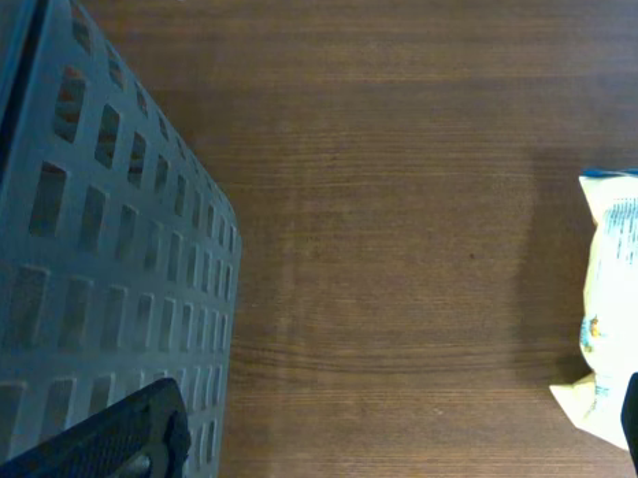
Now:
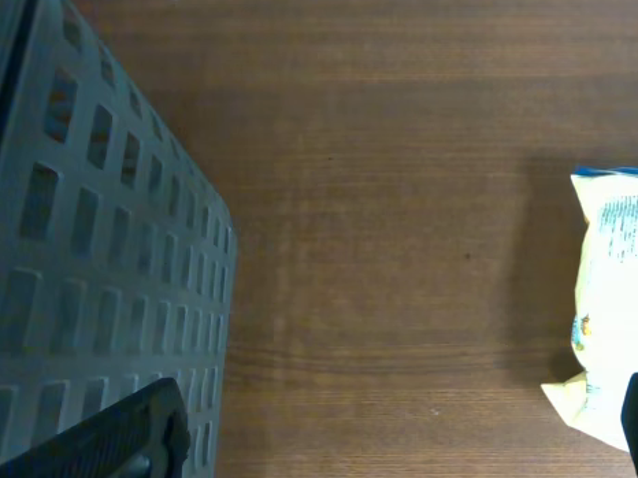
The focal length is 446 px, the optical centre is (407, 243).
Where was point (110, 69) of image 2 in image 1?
[117, 69]
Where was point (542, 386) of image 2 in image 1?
[551, 388]
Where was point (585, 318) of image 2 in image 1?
[593, 320]
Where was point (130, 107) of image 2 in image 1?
[137, 107]
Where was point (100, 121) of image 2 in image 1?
[108, 120]
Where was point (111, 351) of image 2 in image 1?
[117, 348]
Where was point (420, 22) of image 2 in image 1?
[425, 22]
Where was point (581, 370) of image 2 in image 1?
[589, 372]
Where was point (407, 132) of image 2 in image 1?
[411, 132]
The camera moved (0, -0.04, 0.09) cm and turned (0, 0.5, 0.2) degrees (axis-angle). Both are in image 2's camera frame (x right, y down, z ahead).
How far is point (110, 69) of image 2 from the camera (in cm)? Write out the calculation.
In image 1: (117, 69)
Lens distortion: small
Corrected for the turn = (117, 69) rotated by (0, -0.5, -0.2) degrees = (111, 69)
Parallax in x = 111 - 110 = 1 px, too small to triangulate
Estimated depth ≈ 18.5 cm
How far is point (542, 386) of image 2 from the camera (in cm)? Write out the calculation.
In image 1: (551, 388)
Lens distortion: small
Corrected for the turn = (551, 388) rotated by (0, -0.5, -0.2) degrees = (547, 387)
Parallax in x = 547 - 542 = 5 px, too small to triangulate
Estimated depth ≈ 34.8 cm
